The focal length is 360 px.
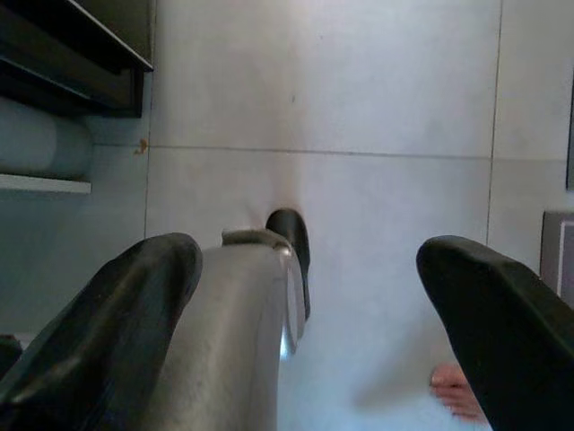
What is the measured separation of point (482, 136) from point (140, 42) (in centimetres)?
55.3

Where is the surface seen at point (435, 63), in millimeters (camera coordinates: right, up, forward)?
(239, 241, 575)

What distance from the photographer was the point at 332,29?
581mm

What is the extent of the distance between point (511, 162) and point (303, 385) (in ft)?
1.668

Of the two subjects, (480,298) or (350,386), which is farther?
(350,386)

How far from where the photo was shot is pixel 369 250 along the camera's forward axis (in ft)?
1.948

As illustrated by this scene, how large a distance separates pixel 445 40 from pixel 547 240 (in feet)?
1.177

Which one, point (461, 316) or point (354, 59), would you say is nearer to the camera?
point (461, 316)

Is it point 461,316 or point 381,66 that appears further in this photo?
point 381,66

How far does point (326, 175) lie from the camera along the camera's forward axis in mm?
594

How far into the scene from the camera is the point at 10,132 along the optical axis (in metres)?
0.468

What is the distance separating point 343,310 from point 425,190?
9.49 inches

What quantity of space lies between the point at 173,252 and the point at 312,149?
0.528m

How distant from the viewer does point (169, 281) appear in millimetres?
81

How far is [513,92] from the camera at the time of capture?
56.8 centimetres

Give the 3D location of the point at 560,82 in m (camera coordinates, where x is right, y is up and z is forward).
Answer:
(0.431, 0.206, 0.560)

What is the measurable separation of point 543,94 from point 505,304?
25.51 inches

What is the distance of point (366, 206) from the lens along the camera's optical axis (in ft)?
1.937

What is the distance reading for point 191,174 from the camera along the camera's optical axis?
0.616m

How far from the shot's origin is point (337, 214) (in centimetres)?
59.5

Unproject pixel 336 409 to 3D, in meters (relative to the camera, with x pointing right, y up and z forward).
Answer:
(0.086, -0.340, 0.620)
